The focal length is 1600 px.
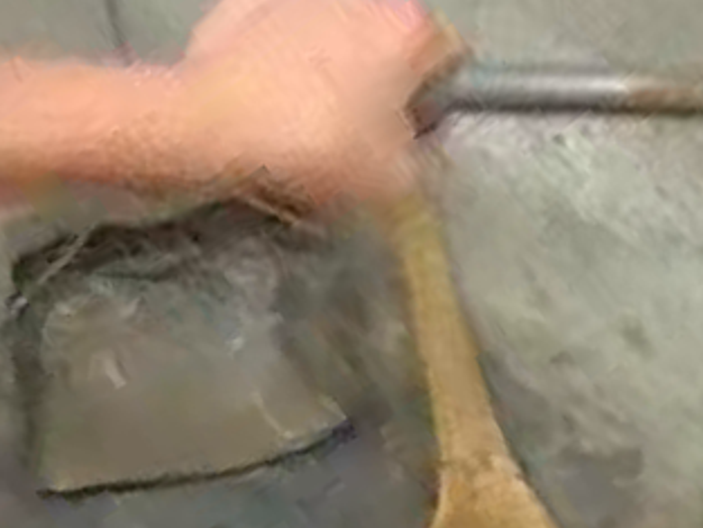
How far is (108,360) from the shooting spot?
1585 millimetres

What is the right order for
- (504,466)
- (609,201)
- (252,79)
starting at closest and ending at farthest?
1. (252,79)
2. (504,466)
3. (609,201)

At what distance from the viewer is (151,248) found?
1.598 meters

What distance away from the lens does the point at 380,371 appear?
161.0 centimetres

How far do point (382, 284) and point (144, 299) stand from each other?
239 mm

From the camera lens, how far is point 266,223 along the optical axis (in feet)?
5.222

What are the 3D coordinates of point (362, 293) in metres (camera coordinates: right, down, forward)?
(0.011, 0.029, 1.609)

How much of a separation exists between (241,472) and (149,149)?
1027 mm

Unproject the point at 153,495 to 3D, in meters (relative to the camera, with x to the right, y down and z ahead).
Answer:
(-0.186, 0.217, 1.494)

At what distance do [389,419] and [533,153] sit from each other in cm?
33.7

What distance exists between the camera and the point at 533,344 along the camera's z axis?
1.600 m

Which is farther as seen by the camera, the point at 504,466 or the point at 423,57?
the point at 504,466

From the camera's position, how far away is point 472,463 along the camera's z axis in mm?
1440

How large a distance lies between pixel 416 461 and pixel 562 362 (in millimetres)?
194

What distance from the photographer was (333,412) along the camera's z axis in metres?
1.505

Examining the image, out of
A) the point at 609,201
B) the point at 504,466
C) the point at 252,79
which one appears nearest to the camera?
the point at 252,79

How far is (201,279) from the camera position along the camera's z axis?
63.64 inches

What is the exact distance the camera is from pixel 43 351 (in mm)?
1494

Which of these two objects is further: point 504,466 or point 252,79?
point 504,466

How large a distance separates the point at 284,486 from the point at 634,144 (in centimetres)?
50.7

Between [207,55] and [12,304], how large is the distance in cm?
97.8

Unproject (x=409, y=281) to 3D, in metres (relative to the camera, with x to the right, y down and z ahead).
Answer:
(0.058, 0.018, 1.599)

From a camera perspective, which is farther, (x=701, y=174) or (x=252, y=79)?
(x=701, y=174)
